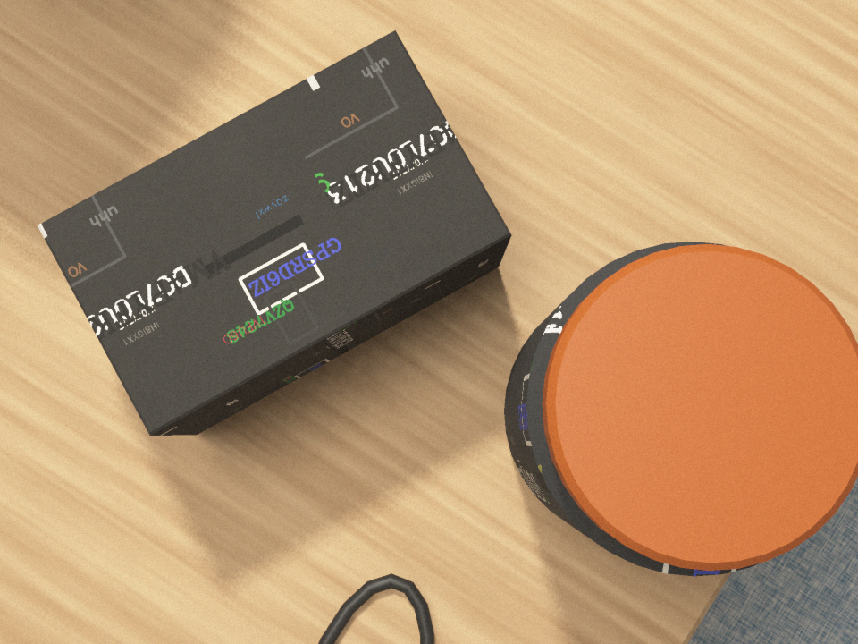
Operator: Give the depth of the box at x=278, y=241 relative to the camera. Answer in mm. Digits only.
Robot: 355
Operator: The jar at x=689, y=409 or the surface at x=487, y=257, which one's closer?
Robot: jar at x=689, y=409
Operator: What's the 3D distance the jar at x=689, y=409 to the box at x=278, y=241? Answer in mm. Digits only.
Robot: 126
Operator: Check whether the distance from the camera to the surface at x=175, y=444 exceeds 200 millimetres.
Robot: yes
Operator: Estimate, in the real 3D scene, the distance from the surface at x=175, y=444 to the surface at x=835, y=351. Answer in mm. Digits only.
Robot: 221
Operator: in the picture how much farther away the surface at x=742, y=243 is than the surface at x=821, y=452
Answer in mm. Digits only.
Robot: 131
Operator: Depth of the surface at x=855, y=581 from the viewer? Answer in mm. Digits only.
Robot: 1069
